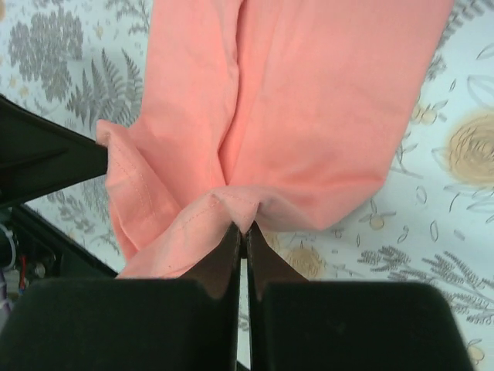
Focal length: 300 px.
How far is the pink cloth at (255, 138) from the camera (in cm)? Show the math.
Real size ≈ 20.5 cm
Endpoints: (98, 138), (400, 138)
Size in pixels = 400 - 98 = 302 px
Depth = focal length · real size / size in pixels = 300 · 20.5 / 302 = 20.4 cm
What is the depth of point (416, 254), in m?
0.200
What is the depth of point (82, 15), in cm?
32.8
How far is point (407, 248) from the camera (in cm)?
20.2
